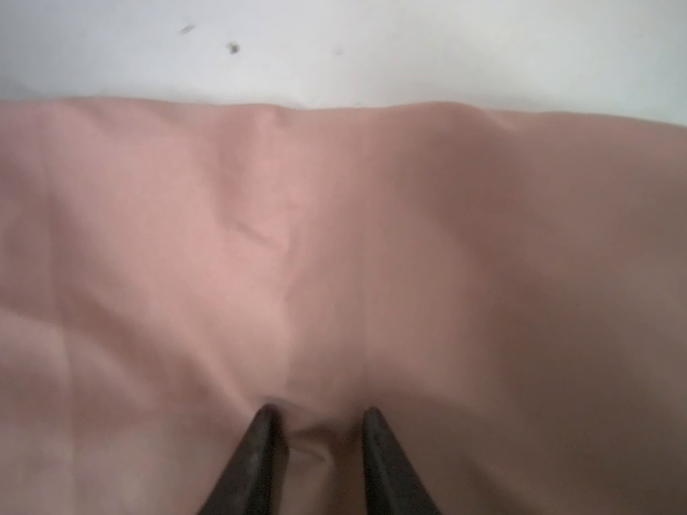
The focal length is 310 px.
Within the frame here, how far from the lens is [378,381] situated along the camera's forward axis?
11.2 centimetres

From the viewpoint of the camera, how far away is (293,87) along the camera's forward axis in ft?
0.44

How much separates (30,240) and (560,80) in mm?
230

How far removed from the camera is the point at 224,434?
4.00 inches

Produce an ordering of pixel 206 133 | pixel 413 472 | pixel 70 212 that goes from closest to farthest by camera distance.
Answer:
pixel 413 472 → pixel 70 212 → pixel 206 133

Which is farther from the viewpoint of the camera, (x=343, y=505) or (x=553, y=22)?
(x=553, y=22)

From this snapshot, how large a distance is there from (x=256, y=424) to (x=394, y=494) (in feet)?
0.13

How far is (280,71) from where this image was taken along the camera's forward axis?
13.7 centimetres

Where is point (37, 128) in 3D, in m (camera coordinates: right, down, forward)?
(-0.116, -0.046, 0.106)

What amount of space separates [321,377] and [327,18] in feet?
0.51

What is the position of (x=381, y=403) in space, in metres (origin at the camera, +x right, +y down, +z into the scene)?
(0.013, 0.048, 0.110)

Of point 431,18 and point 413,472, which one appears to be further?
point 431,18

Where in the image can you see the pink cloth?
(308,239)

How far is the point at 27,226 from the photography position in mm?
90

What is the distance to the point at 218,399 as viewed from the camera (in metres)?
0.10

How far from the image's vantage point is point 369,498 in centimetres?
9.0

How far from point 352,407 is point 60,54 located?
0.19 meters

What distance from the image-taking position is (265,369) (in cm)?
10.7
